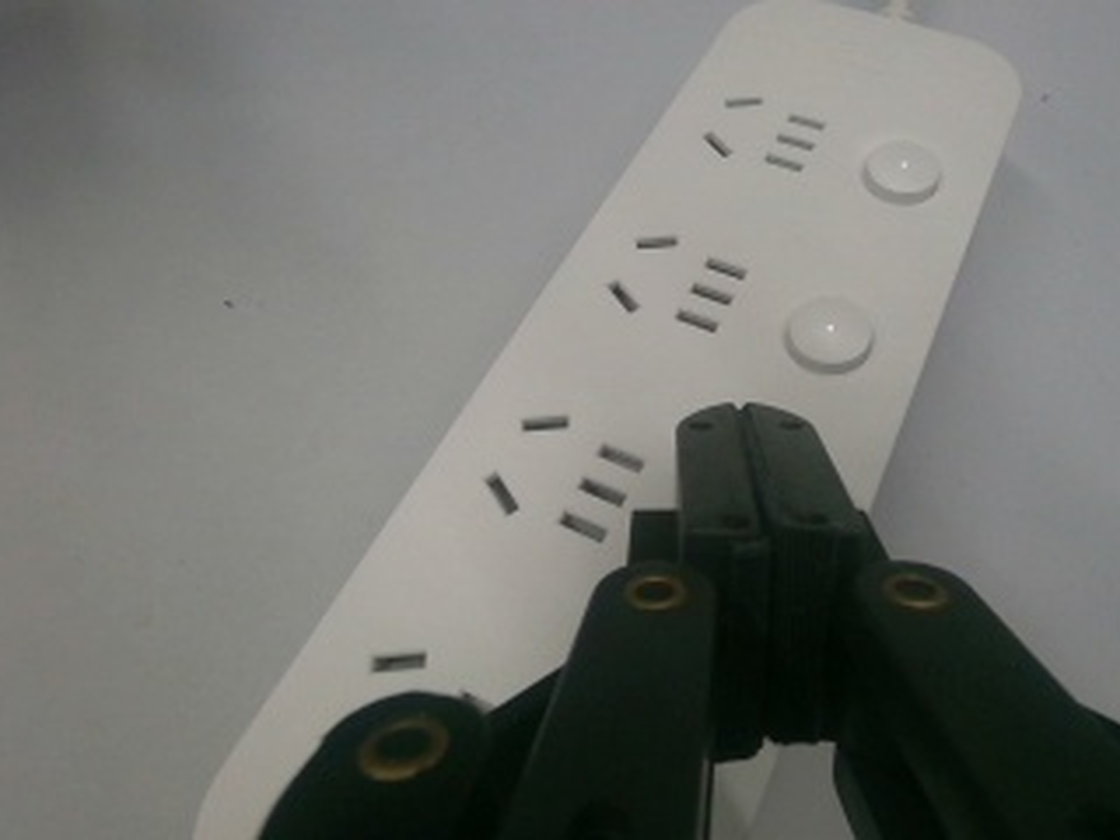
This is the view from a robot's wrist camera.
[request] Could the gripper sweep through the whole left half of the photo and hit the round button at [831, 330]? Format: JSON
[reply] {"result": "no"}
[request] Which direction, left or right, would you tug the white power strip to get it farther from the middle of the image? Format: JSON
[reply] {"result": "right"}
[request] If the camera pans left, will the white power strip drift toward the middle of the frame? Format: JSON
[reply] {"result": "no"}
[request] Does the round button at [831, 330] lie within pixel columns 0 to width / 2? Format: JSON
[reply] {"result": "no"}
